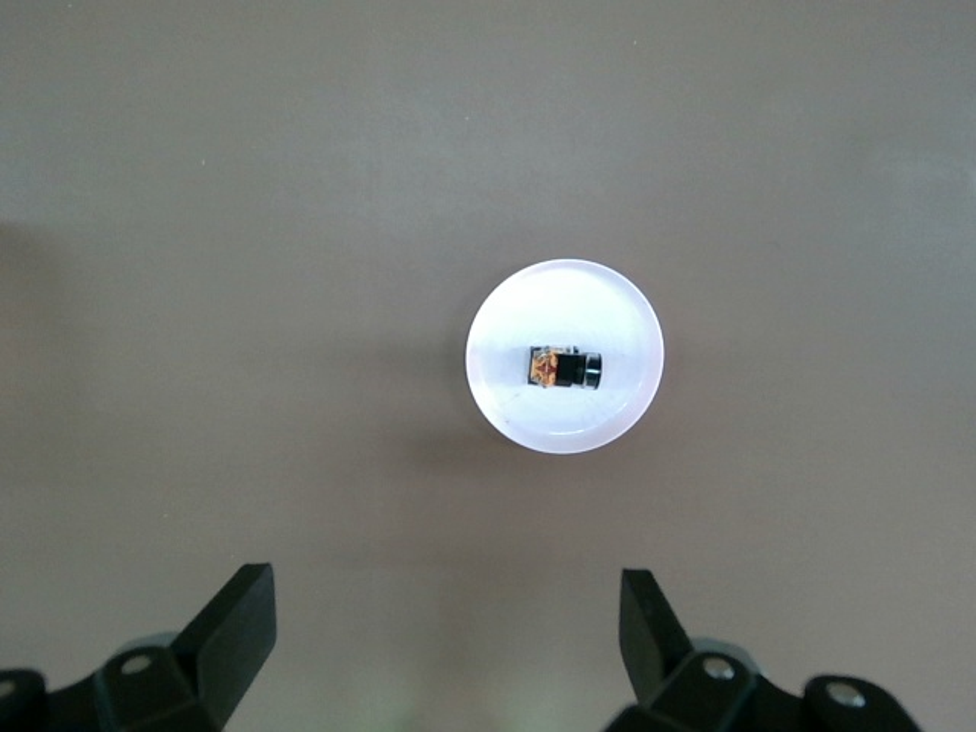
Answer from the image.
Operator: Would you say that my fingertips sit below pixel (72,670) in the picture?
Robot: no
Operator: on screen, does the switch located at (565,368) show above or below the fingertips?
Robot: above
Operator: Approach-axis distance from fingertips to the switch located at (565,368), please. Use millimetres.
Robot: 381 millimetres
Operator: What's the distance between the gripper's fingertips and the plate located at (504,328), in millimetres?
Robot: 408 millimetres
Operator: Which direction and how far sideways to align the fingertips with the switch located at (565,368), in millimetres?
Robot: right by 81 millimetres
